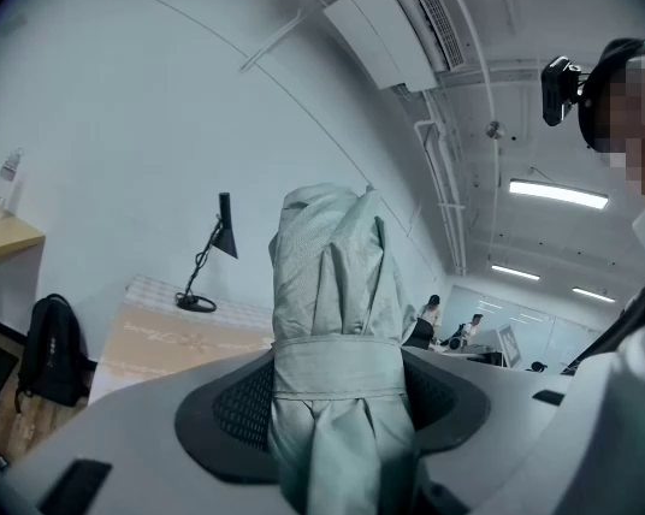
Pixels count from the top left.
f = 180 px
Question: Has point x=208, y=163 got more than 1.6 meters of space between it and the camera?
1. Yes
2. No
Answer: 2

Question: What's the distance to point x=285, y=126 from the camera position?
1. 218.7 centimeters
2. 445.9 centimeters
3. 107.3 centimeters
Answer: 3

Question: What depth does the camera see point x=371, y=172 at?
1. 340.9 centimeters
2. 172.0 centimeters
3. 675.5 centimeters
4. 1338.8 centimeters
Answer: 2

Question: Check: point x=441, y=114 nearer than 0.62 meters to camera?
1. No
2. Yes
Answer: 1

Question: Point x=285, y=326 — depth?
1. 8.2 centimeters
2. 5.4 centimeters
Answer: 1

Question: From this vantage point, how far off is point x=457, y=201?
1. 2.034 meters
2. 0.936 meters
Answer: 1

